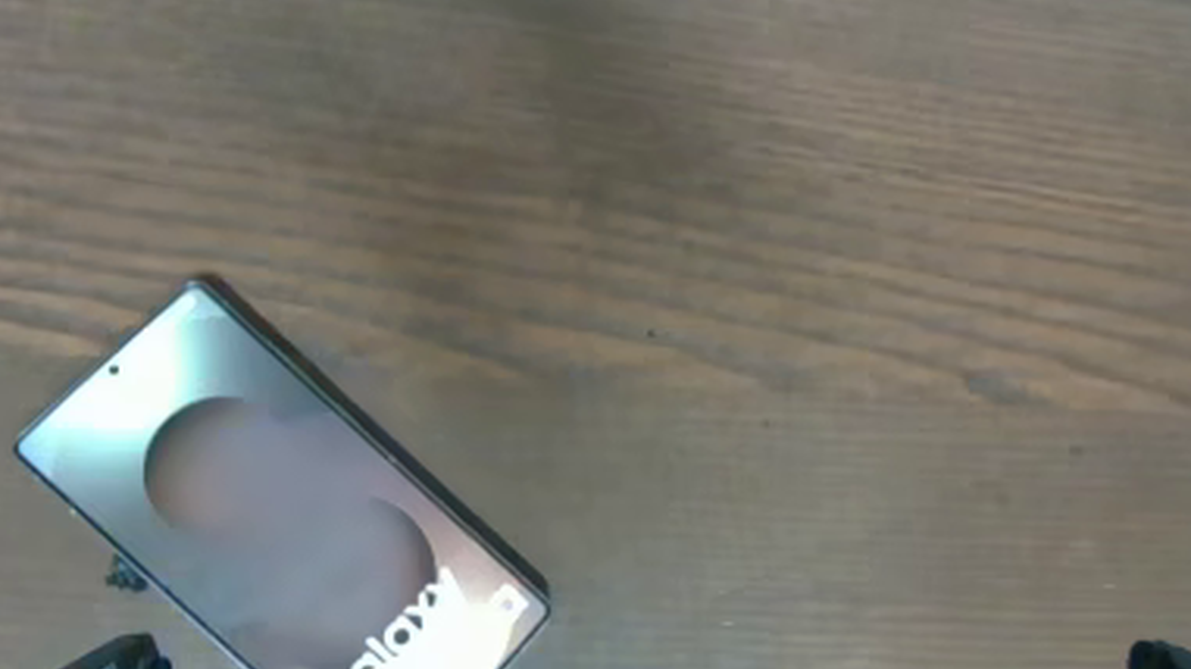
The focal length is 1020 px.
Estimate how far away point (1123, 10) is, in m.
0.455
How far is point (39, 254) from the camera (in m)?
0.341
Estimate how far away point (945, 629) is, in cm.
37.5
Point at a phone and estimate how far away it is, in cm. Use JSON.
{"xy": [242, 482], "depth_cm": 32.9}
